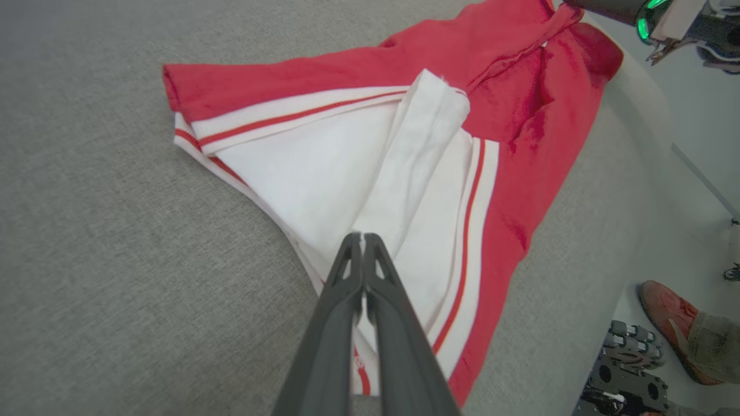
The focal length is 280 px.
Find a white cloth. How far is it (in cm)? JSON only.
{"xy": [323, 190], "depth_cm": 14.3}
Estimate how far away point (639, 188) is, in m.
0.270
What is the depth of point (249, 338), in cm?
11.8
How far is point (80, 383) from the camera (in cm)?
9.6
